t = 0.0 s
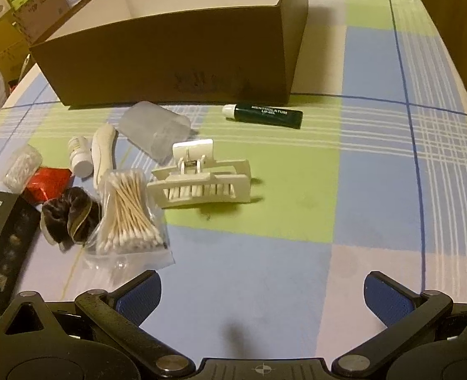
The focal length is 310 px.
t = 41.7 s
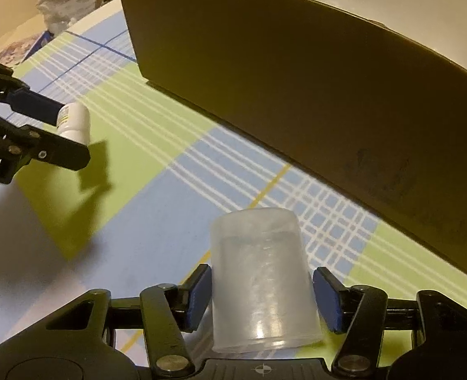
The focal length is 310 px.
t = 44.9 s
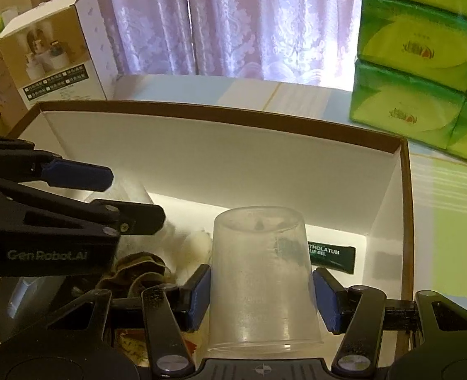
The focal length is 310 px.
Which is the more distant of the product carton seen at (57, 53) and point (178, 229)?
the product carton seen at (57, 53)
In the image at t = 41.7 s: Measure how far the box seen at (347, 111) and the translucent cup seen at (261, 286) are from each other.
0.103 m
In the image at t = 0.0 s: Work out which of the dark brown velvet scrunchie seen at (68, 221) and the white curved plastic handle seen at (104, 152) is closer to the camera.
the dark brown velvet scrunchie
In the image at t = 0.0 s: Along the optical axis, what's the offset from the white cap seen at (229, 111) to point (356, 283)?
-0.111 m
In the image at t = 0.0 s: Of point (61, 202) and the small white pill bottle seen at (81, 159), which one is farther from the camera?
the small white pill bottle seen at (81, 159)
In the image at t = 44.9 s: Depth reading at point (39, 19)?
0.308 m
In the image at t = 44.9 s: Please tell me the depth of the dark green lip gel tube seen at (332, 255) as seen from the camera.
0.246 m
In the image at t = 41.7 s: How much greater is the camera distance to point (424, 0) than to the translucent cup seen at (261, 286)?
0.130 m
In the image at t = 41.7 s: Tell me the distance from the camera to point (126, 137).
0.240 m
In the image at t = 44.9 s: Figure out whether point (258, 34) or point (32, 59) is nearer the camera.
point (32, 59)
